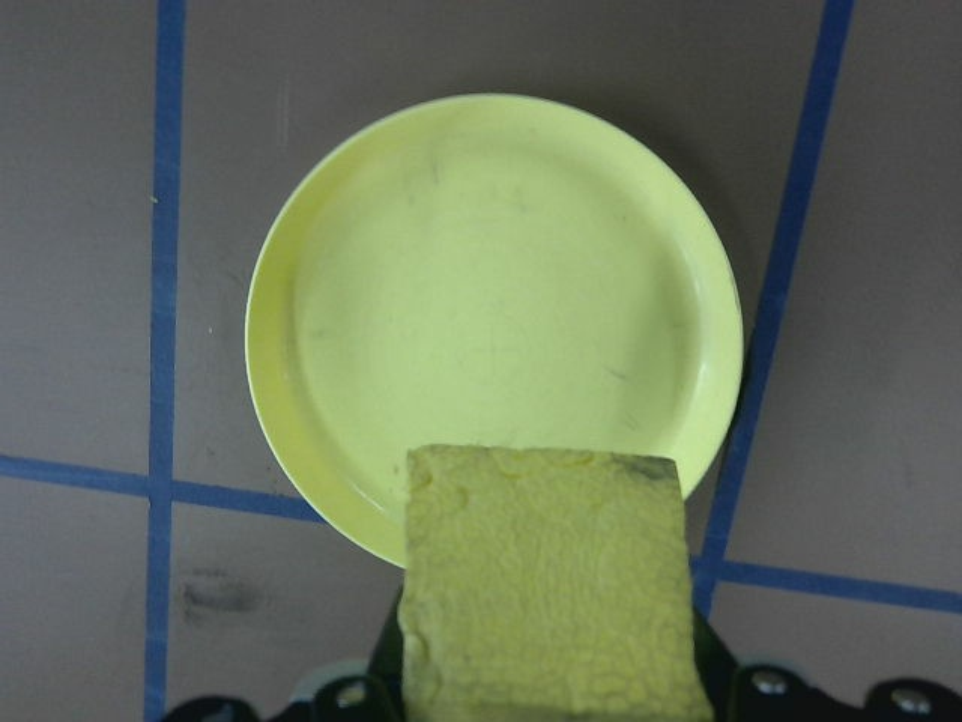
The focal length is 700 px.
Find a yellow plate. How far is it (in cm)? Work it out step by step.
Position in the image: (492, 271)
Endpoints: (248, 375), (725, 255)
Size in the image = sqrt((725 - 248)**2 + (375 - 255)**2) = 492 px
True size ~ 18.2 cm
Depth = focal length * true size / size in the image = 700 * 18.2 / 492 = 25.9 cm
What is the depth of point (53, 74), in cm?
25.7
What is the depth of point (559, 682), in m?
0.112
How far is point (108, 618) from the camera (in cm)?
31.4
